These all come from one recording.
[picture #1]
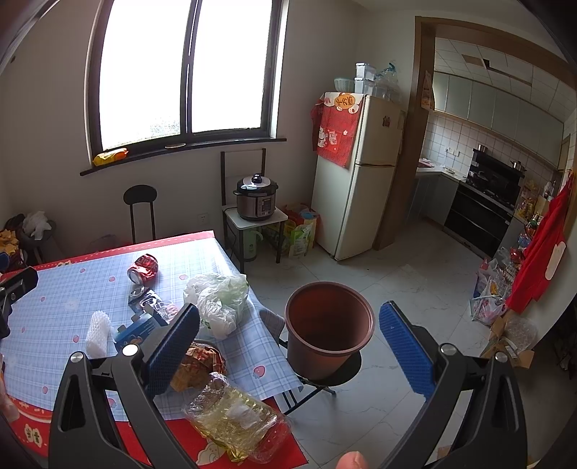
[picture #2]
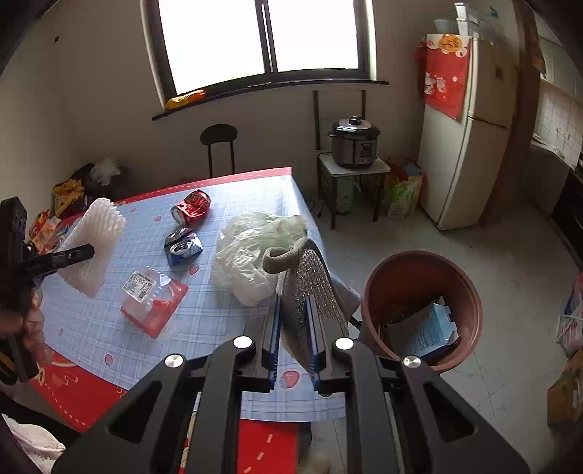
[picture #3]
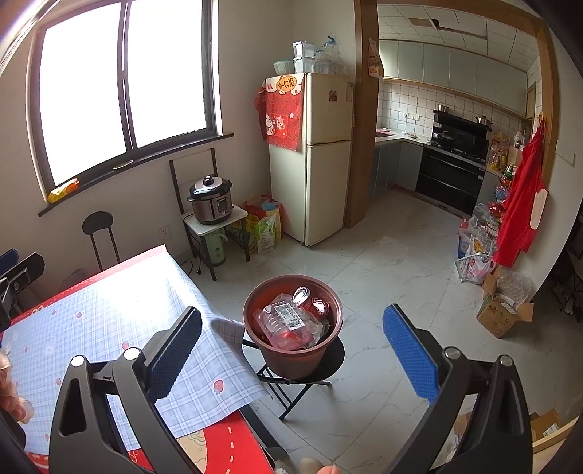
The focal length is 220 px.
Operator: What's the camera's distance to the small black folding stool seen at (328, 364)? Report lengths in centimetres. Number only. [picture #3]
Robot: 68
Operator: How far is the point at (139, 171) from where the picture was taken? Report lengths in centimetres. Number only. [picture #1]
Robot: 121
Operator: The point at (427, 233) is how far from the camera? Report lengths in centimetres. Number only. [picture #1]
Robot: 252
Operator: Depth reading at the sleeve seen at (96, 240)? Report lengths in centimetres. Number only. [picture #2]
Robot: 20
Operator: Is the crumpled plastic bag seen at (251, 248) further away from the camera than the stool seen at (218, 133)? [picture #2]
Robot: nope
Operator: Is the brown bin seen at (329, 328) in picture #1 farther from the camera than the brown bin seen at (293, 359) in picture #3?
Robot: yep
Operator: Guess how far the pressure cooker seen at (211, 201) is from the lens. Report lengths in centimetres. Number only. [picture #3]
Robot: 131
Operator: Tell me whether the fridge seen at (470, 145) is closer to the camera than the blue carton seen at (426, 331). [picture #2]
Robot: nope
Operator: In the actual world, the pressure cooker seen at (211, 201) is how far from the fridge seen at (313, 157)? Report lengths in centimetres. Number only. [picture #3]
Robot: 73
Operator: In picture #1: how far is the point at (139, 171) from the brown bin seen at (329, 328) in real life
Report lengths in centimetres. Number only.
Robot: 146
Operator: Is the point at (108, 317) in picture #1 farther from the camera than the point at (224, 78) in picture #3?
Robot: nope
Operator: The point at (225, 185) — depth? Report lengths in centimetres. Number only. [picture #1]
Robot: 164
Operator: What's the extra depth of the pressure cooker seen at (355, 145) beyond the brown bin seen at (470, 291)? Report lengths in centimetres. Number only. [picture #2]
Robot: 76
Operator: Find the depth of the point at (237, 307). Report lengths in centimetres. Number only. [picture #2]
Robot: 36
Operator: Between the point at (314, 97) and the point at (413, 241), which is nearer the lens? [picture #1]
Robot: point at (314, 97)
